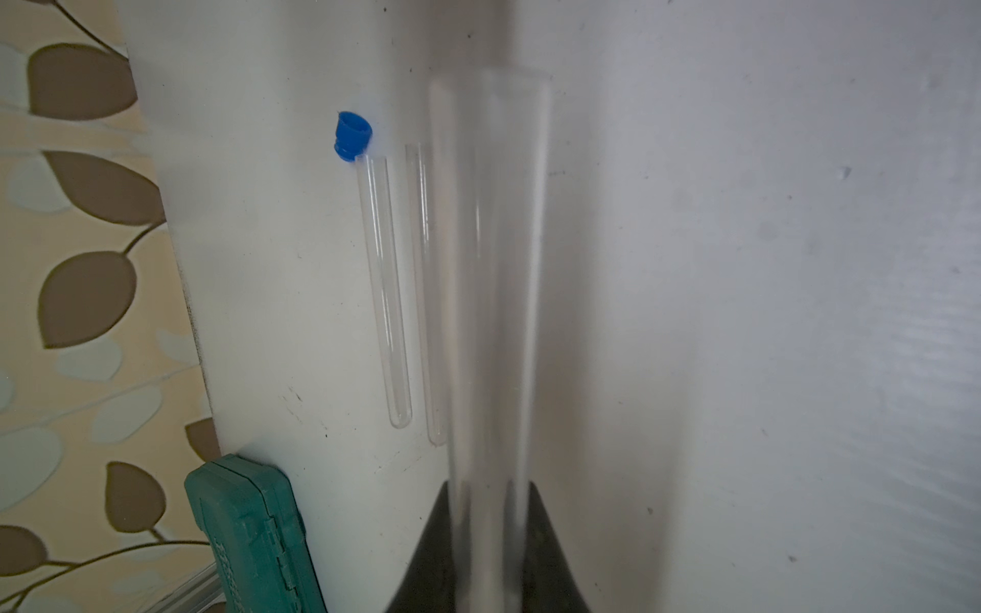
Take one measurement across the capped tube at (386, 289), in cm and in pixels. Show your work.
Physical size ~ 15.5 cm
Endpoints: (371, 157), (402, 427)
Apparent size = sqrt((402 - 371)**2 + (427 - 157)**2) = 272 px
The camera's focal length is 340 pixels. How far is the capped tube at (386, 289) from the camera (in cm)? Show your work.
Depth = focal length * physical size / apparent size = 340 * 15.5 / 272 = 19.4 cm
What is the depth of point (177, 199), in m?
0.382
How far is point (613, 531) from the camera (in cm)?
15.0
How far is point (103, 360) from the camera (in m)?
0.414
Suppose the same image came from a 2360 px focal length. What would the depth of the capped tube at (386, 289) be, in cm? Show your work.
Depth = focal length * physical size / apparent size = 2360 * 15.5 / 272 = 134.5 cm
